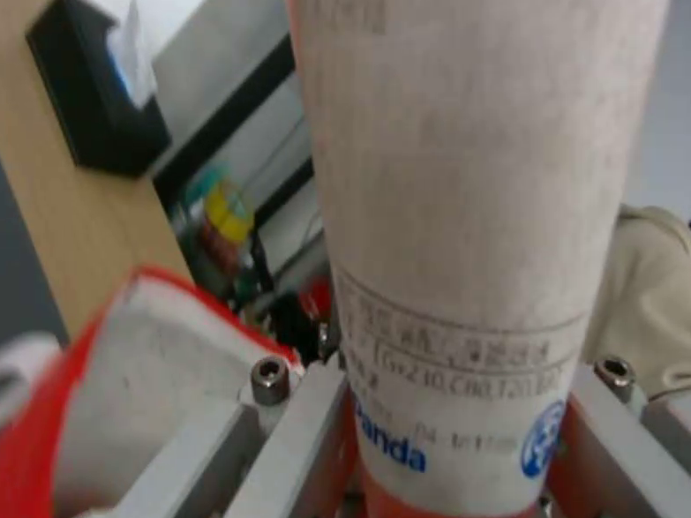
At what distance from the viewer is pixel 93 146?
66.2 cm

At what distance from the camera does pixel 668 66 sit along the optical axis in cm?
220.5

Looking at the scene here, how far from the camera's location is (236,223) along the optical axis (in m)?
1.076

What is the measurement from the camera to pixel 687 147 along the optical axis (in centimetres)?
216.3

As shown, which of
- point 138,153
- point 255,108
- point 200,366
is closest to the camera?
point 200,366

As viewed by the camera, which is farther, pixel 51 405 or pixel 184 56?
pixel 184 56

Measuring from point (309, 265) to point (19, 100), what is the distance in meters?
1.519

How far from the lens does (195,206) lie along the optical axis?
1.084 meters

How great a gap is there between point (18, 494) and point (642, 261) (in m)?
0.876

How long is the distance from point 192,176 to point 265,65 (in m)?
0.262

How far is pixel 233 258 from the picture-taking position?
111.3 centimetres

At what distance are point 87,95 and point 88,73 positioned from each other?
24mm

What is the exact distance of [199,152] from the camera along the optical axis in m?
0.982

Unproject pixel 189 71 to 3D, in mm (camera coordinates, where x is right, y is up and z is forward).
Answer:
(-326, 295, 915)

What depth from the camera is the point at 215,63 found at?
0.932 meters

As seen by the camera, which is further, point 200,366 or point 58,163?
point 58,163

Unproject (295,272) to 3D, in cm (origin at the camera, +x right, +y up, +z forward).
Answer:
(-23.0, -4.5, 200.6)
